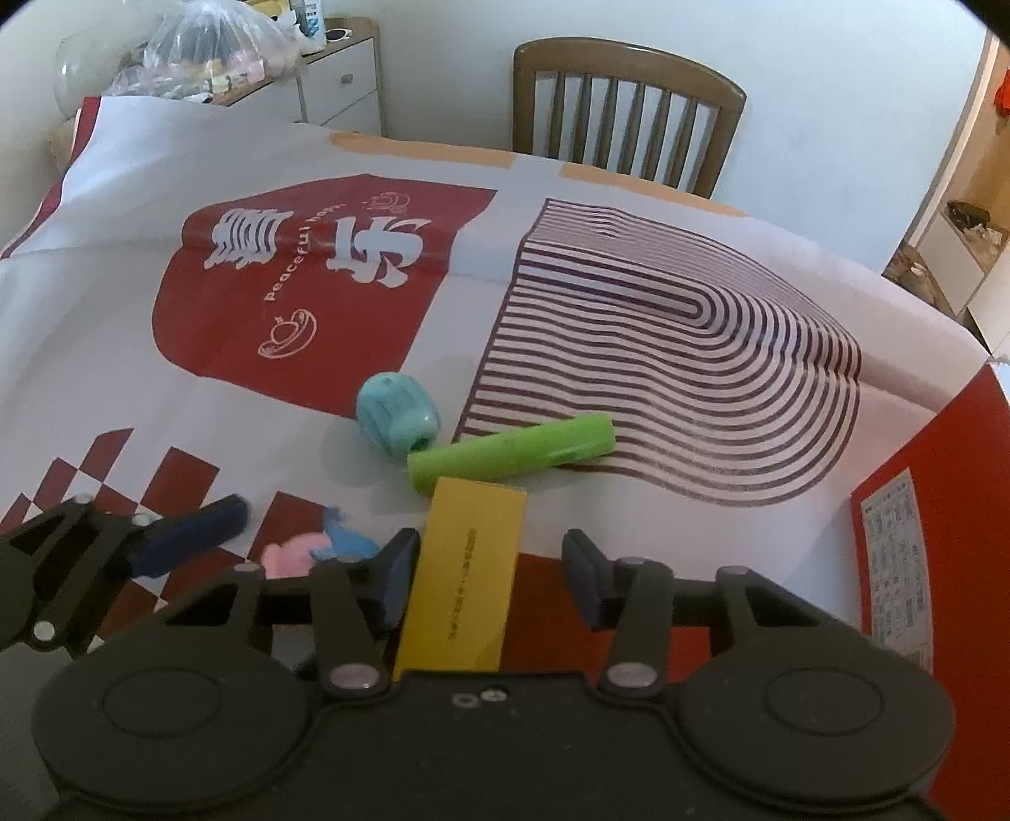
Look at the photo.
With the gripper opened to 0.07m, will the teal sharpener fit between the fingers?
A) Yes
B) No
Answer:
A) Yes
For this image, determine the depth of the yellow box.
A) 0.098m
B) 0.141m
Answer:
B) 0.141m
Which of the green tube or the tablecloth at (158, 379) is the shorter distance from the camera?
A) the green tube
B) the tablecloth
Answer:
A) the green tube
Kindly provide the distance between the yellow box at (468, 572) and the teal sharpener at (396, 422).
A) 0.208m
B) 0.071m
C) 0.357m
D) 0.121m
Answer:
B) 0.071m
